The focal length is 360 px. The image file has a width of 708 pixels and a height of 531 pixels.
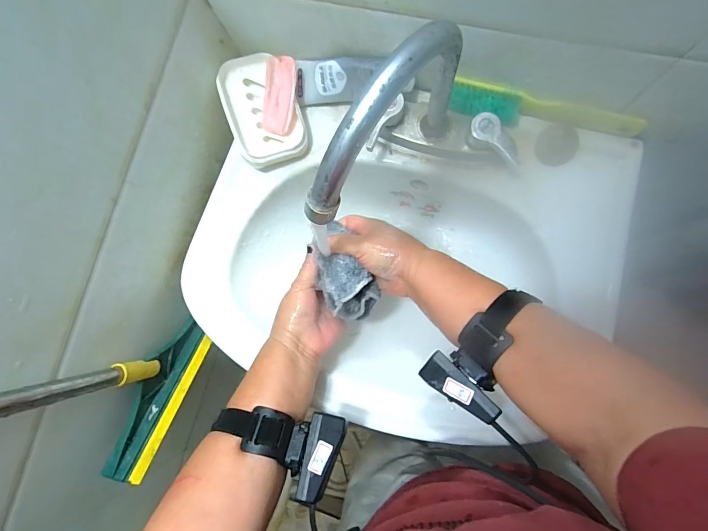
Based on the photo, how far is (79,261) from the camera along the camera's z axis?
0.321 metres

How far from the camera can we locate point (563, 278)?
0.409 metres

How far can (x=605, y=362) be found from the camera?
23.7cm

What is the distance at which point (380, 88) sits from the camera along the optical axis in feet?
0.651

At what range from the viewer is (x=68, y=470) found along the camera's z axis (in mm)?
379

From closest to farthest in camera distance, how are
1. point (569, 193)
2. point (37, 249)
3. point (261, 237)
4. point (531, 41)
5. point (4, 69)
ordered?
1. point (4, 69)
2. point (37, 249)
3. point (531, 41)
4. point (569, 193)
5. point (261, 237)

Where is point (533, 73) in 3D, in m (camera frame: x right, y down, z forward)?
(0.175, -0.187, 0.354)

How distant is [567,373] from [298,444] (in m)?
0.218

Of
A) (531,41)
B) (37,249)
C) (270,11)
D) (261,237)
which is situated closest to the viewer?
(37,249)

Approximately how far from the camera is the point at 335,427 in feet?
1.045

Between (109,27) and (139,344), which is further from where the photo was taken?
(139,344)

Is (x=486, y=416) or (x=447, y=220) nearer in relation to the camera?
(x=486, y=416)

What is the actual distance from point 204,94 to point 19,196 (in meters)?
0.222

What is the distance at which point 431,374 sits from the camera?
12.44 inches

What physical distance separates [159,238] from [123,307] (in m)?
0.081

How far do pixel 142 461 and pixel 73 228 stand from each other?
0.874ft

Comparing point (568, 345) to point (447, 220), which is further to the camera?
point (447, 220)

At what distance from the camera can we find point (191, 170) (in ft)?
1.397

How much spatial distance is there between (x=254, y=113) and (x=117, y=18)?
157 millimetres

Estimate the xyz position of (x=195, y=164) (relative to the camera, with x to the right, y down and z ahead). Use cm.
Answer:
(-18.8, -11.9, 43.0)

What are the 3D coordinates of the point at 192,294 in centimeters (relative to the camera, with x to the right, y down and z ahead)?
(-19.7, 3.6, 44.0)

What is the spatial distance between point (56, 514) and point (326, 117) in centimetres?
52.5

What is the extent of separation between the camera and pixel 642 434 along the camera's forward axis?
0.206m
